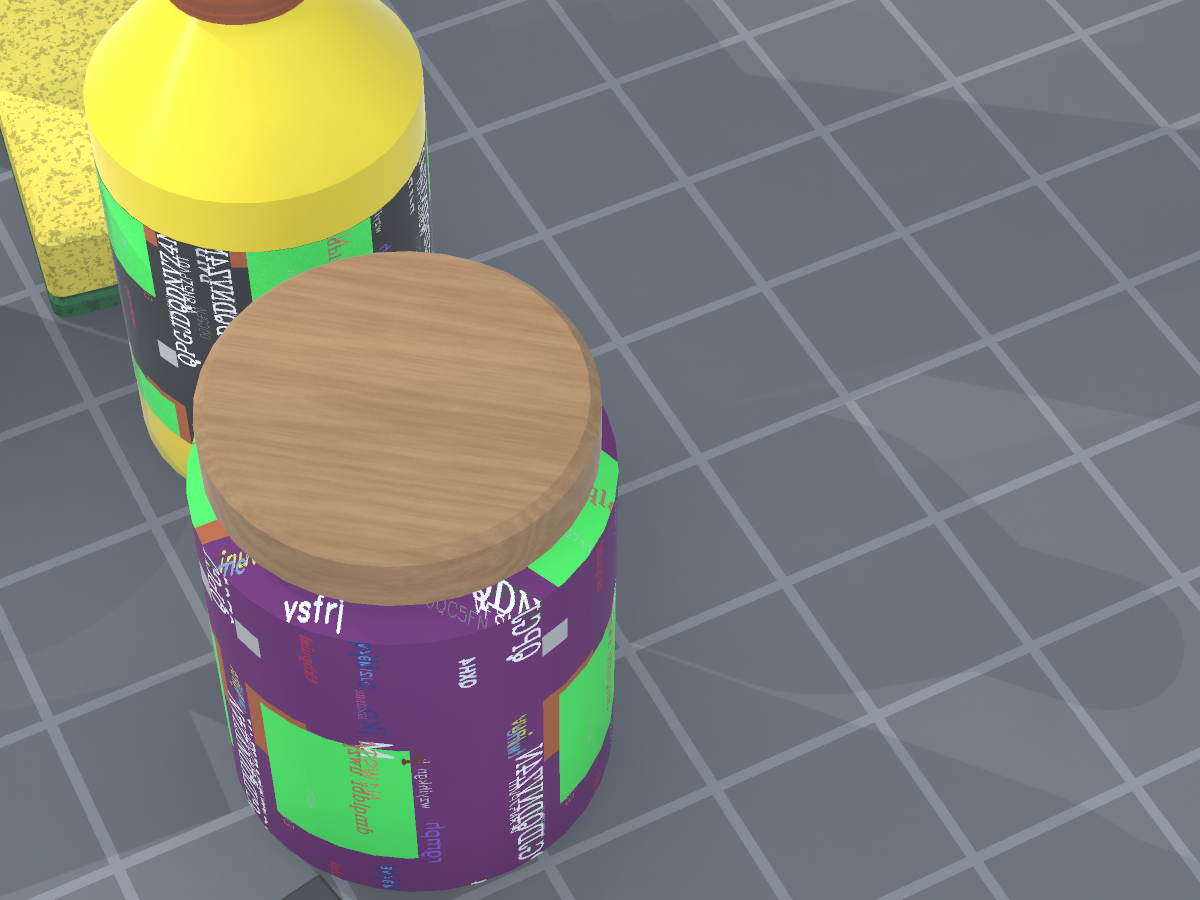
From the lens, the jar at 409,566 is about four hundred forty-nine millimetres away.
The distance from the camera to the spot at 460,850 is five hundred sixteen millimetres.
Measured from the camera, the spot at 334,733 is four hundred eighty-six millimetres away.
